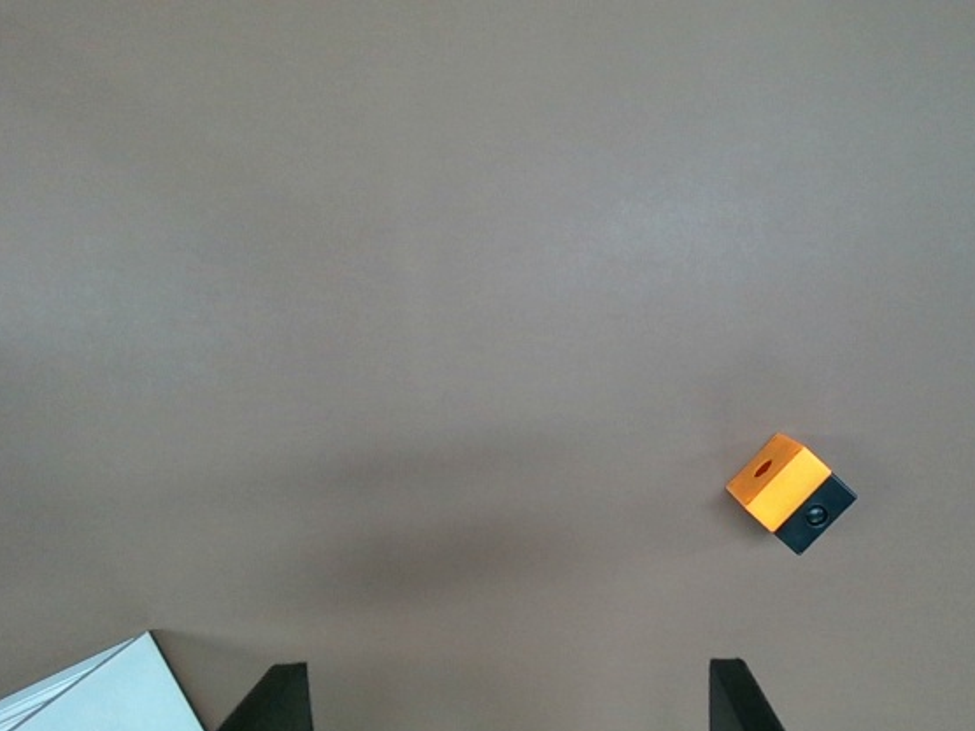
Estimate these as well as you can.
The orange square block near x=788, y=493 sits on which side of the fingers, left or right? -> right
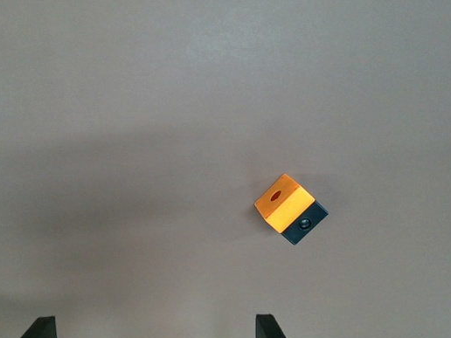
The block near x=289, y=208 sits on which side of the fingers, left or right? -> right
